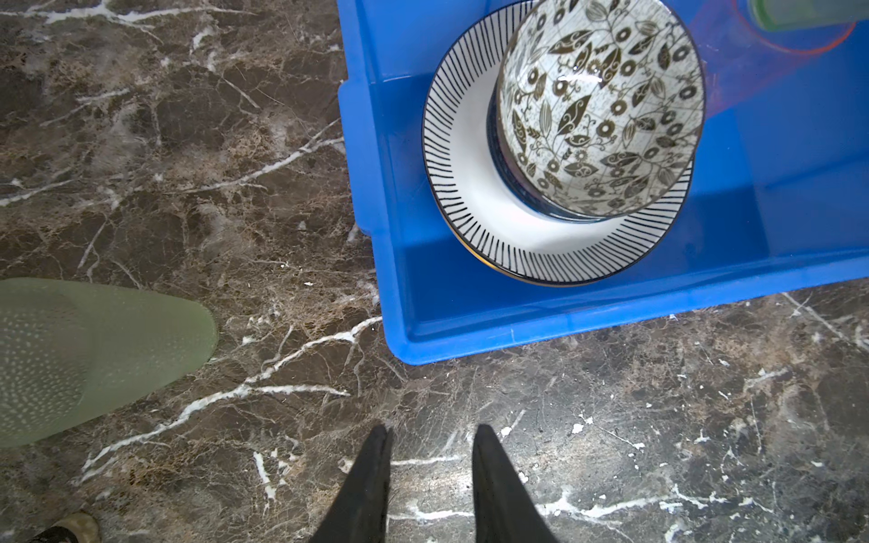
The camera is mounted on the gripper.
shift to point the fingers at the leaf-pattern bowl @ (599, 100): right: 4.6 in, up: 3.6 in
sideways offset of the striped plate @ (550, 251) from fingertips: right: 3.8 in
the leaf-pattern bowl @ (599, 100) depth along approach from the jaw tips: 6.7 in
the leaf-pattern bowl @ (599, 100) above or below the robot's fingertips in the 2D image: above
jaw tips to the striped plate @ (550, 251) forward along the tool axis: 6.2 in
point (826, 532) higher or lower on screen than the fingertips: lower
